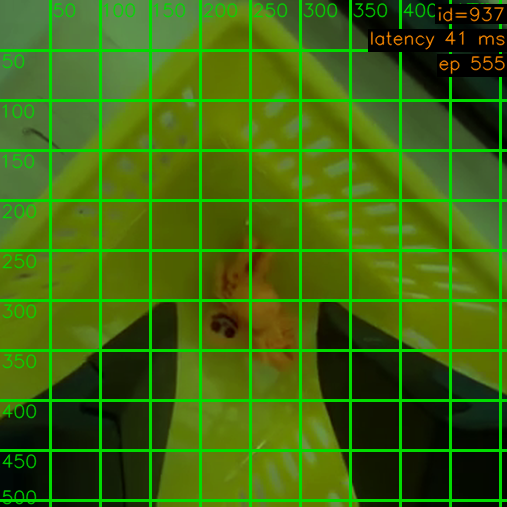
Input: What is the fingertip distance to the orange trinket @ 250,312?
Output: 1.0 in
